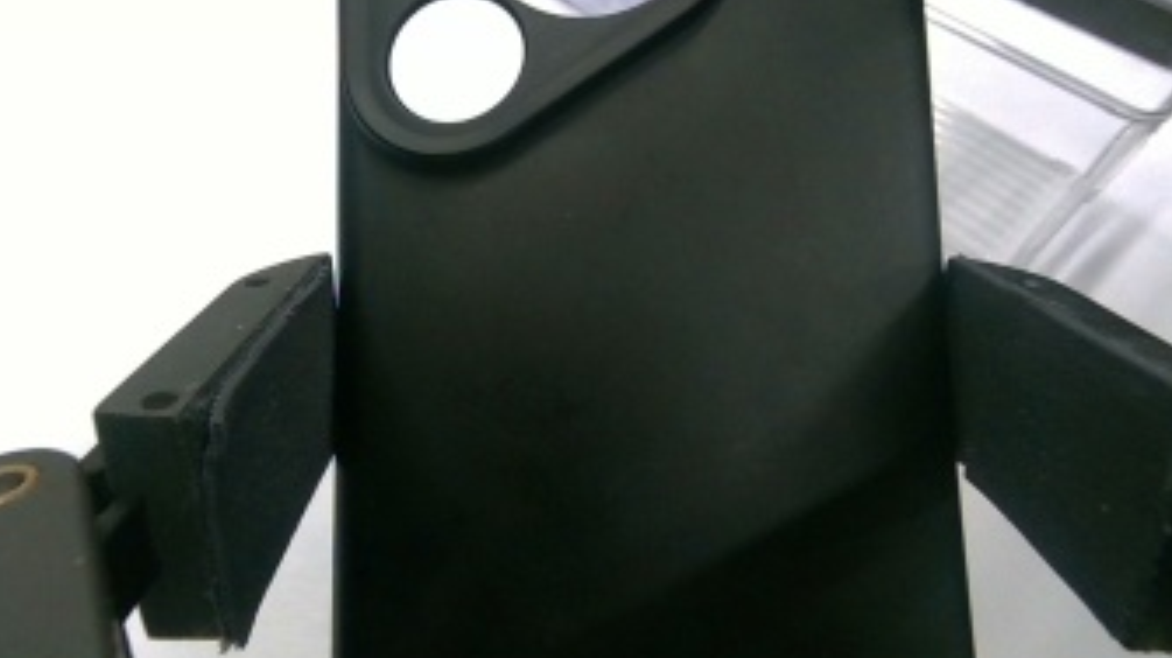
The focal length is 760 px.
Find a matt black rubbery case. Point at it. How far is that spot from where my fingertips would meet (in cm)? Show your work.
Where the fingertips would meet: at (624, 304), depth ≈ 11.2 cm
Matt black rubbery case: at (645, 530), depth ≈ 9.2 cm
Ahead = object depth - fingertip depth = 9.2 - 11.2 = -2.0 cm
Right of the fingertips ≈ 0.1 cm
Down from the fingertips ≈ 2.7 cm
Distance = √(ahead² + right² + down²) = √((-2.0)² + 0.1² + 2.7²) = 3.4 cm
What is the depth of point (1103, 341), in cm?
7.1
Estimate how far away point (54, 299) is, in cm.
21.2
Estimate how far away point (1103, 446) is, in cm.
7.0
